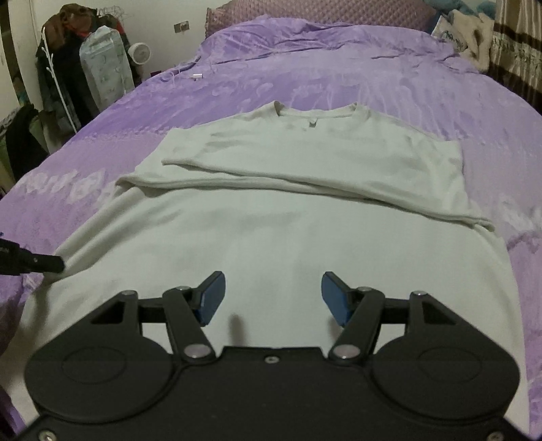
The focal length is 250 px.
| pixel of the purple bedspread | (305, 68) |
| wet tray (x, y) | wet tray not visible |
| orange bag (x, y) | not visible |
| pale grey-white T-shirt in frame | yes |
